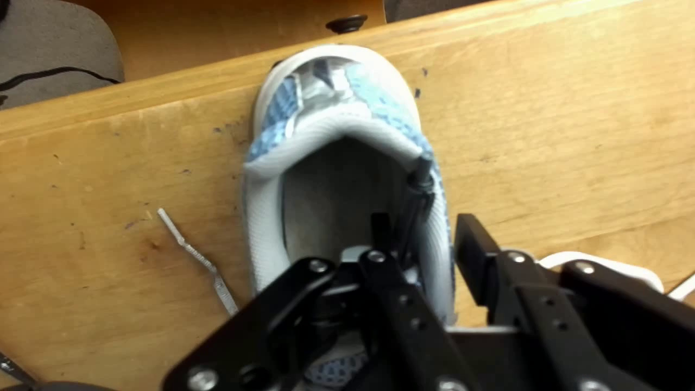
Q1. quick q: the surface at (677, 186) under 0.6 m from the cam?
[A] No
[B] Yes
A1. B

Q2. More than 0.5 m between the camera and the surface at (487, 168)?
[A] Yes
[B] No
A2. B

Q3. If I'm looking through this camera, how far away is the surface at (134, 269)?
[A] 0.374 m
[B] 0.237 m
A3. B

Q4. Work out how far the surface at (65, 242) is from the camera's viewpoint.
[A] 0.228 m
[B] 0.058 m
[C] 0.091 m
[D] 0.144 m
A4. A

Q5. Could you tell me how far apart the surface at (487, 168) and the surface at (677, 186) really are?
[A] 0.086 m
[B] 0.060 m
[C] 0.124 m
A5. C

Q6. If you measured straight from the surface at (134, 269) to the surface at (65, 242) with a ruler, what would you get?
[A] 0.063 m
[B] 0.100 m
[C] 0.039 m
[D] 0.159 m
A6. C

